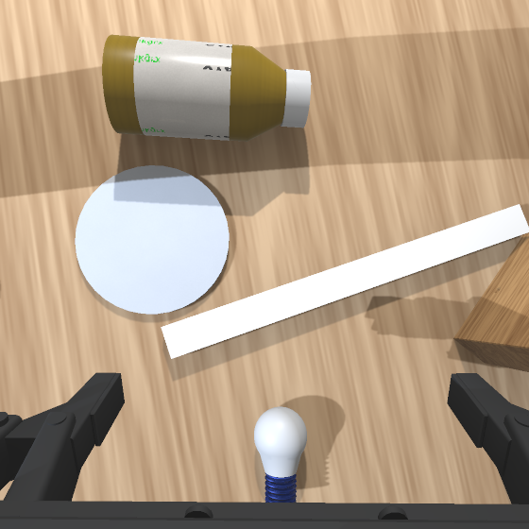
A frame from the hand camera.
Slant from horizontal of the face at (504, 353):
90°
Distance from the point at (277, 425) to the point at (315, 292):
2.9 inches
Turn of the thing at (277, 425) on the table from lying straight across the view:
90°
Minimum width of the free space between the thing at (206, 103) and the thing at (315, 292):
3.2 inches
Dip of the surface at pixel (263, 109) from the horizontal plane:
53°
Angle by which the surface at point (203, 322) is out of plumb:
90°
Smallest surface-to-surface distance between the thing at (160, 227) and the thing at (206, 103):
0.7 inches
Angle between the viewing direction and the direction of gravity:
8°
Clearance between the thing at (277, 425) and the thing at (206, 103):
5.9 inches
